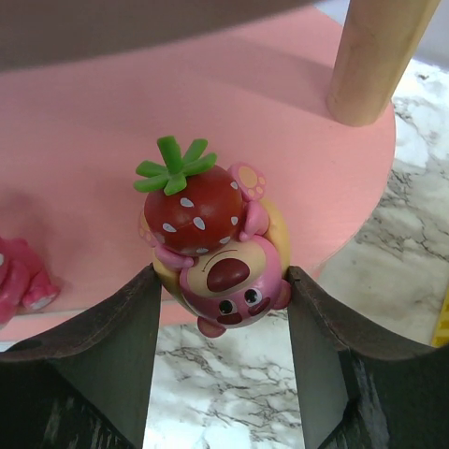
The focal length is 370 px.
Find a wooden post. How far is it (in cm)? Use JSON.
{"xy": [383, 30], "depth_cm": 13.3}
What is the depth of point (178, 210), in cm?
11.2
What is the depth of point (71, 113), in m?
0.199
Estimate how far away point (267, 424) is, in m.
0.324
